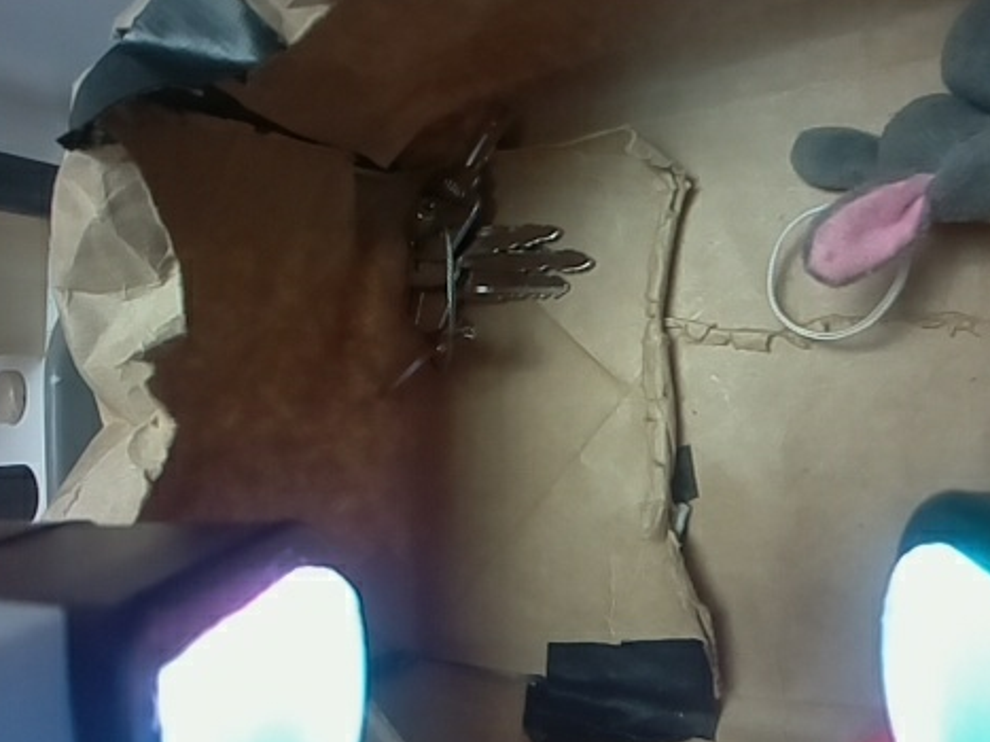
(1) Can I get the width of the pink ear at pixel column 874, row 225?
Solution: Around 0.5 inches, I'd say.
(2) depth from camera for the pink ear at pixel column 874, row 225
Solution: 5.3 inches.
